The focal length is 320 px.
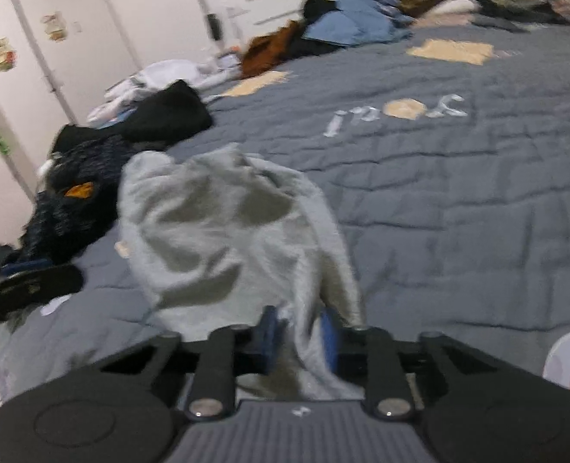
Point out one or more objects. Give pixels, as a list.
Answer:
- grey garment (217,224)

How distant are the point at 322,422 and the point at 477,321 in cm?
16.2

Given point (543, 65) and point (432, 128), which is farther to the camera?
point (543, 65)

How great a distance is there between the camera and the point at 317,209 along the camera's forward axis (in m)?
0.27

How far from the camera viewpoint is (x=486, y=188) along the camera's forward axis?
246 mm

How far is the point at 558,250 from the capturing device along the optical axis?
17.3cm

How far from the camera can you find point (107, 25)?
71.10 inches

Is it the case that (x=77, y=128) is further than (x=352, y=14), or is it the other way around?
(x=352, y=14)

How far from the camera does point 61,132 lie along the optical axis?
0.56 metres

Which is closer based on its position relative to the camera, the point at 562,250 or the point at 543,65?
the point at 562,250

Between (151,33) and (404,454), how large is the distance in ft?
8.61

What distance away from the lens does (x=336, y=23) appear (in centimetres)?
88.0

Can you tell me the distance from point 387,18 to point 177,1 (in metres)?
1.62

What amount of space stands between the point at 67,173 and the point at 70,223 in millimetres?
118

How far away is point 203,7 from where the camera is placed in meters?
1.66

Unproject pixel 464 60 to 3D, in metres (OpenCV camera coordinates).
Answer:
(0.364, -0.356, 0.516)

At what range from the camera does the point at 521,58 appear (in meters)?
0.45

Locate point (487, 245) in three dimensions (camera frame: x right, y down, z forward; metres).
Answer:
(0.150, 0.010, 0.204)
